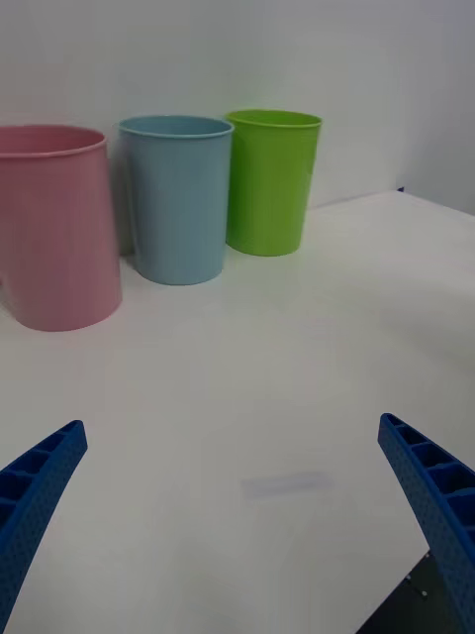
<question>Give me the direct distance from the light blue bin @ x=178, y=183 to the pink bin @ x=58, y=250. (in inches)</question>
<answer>About 7.1 inches.</answer>
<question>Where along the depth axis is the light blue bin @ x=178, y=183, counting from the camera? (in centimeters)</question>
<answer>About 52.3 centimeters.</answer>
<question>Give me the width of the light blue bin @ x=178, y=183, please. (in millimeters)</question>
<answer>About 142 millimeters.</answer>
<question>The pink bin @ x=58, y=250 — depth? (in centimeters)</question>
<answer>About 44.9 centimeters.</answer>
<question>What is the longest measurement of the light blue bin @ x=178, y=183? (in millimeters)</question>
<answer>About 263 millimeters.</answer>
